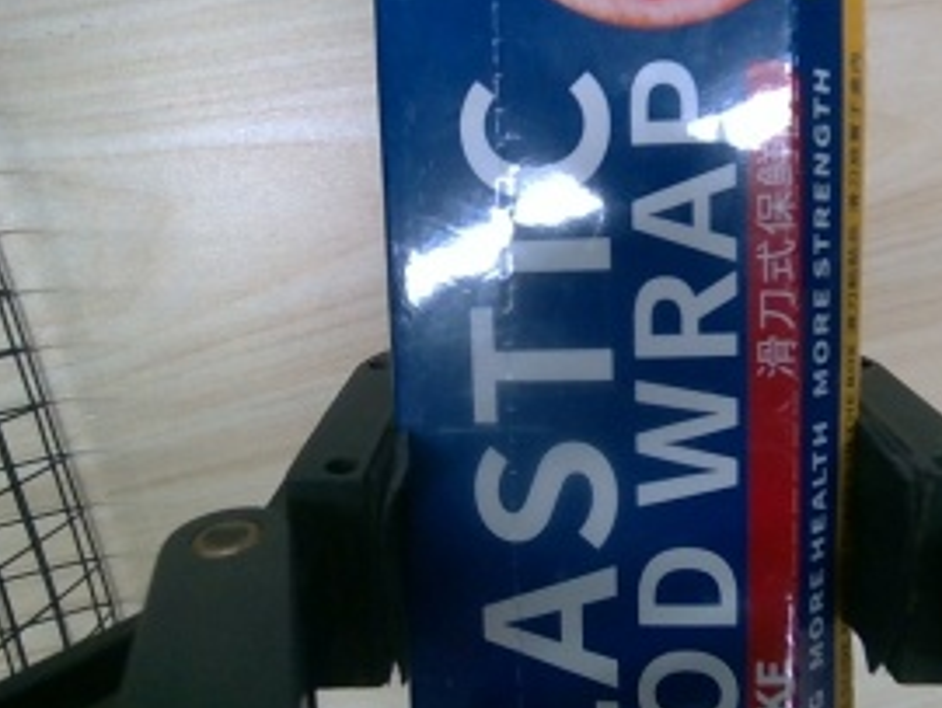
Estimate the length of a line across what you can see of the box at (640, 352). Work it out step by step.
Physical size ~ 4.8 cm
Edge pixels: (395, 352), (856, 352)
Size in the image = 856 - 395 = 461 px
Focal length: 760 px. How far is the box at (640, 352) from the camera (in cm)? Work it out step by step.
Distance = focal length * physical size / size in the image = 760 * 4.8 / 461 = 7.9 cm
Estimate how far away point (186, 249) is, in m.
0.169
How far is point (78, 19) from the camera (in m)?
0.159
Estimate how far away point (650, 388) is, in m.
0.078
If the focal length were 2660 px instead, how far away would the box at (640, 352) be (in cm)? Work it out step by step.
Distance = focal length * physical size / size in the image = 2660 * 4.8 / 461 = 27.7 cm
